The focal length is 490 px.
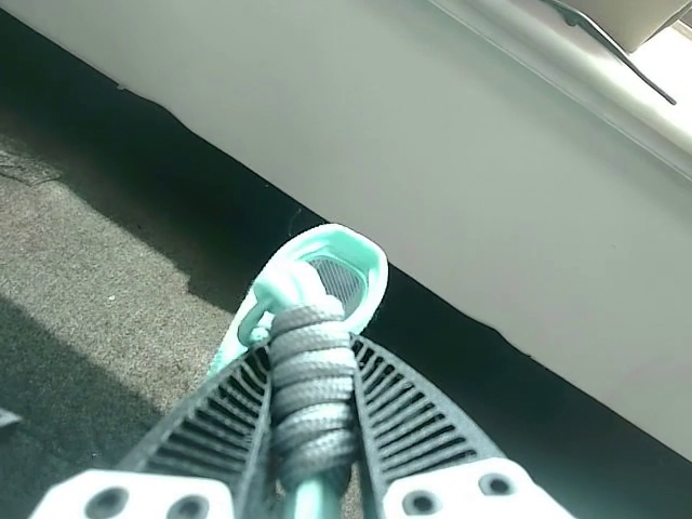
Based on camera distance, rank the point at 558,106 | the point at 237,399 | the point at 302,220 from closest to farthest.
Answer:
1. the point at 237,399
2. the point at 558,106
3. the point at 302,220

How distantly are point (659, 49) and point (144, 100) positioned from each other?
1.681 feet

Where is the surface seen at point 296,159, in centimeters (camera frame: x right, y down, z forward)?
(-4.3, -8.8, 47.0)

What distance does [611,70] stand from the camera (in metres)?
0.344

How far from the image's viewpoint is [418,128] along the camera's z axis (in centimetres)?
40.1

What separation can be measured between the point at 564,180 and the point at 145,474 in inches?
14.76

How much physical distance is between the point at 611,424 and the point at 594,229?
0.240 m

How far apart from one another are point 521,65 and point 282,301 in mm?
299

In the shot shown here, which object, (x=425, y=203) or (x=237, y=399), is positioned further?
(x=425, y=203)

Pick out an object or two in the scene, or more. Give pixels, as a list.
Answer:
- grey cord (311, 400)

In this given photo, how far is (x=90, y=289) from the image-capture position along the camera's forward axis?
396 mm

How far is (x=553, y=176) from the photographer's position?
15.02 inches

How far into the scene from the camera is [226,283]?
44.3 cm

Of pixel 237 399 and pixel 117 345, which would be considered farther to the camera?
pixel 117 345

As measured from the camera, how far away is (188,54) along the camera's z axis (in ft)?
1.480

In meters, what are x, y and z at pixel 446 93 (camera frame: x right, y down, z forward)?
(0.080, -0.121, 0.376)

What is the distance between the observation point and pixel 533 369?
513 millimetres

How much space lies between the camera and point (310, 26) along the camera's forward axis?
38.5cm
